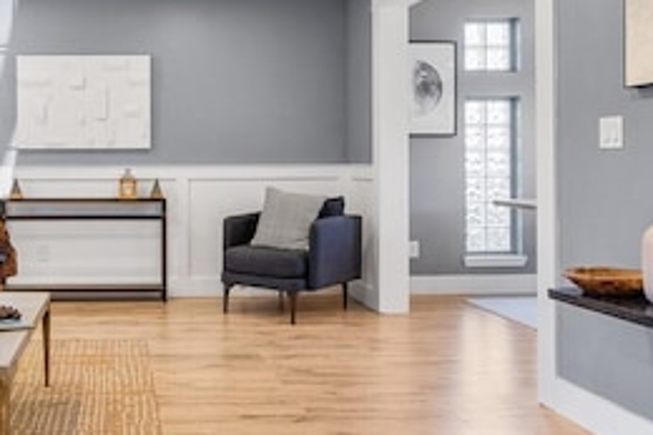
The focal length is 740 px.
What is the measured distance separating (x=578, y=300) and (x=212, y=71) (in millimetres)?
3718

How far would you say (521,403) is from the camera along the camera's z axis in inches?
144

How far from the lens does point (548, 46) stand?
351cm

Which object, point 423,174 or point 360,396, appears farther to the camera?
point 423,174

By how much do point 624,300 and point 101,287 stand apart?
381cm

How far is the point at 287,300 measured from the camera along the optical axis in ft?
18.6

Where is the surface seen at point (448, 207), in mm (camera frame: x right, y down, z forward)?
(903, -105, 6403)

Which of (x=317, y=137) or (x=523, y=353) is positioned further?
(x=317, y=137)

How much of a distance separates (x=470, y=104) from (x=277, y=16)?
5.77 feet

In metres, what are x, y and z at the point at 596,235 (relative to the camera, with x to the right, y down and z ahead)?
(1.01, 0.05, 3.32)

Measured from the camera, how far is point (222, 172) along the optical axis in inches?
228

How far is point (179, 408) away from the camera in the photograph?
3196mm

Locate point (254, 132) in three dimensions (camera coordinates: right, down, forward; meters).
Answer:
(-0.59, -0.69, 5.91)

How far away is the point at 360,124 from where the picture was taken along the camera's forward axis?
231 inches

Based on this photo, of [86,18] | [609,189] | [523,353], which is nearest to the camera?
[609,189]

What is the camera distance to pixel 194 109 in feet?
18.8

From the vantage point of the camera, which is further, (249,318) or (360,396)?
(249,318)

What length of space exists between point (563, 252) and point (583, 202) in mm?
247

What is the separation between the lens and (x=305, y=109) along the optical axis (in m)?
6.02

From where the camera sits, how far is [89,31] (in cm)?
543

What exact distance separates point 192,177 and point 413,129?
72.0 inches

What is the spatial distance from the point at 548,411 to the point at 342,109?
3155mm

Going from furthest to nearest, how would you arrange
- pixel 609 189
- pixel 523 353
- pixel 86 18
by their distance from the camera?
pixel 86 18 > pixel 523 353 > pixel 609 189
